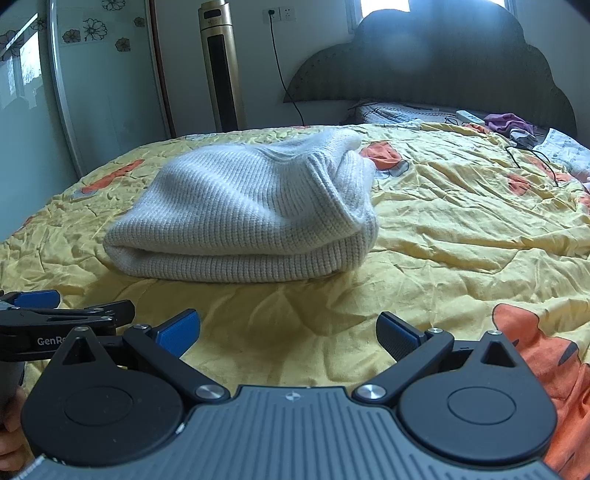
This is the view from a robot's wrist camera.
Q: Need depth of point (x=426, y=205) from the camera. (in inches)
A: Depth: 11.8 in.
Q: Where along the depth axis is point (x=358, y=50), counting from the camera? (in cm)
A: I'd say 116.0 cm.
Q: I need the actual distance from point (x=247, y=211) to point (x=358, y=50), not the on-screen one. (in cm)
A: Approximately 145.2 cm.
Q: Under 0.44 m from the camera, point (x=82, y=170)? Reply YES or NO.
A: NO.
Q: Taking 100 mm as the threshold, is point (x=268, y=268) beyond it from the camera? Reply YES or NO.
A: YES.
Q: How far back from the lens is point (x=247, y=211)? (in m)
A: Close to 0.209 m.
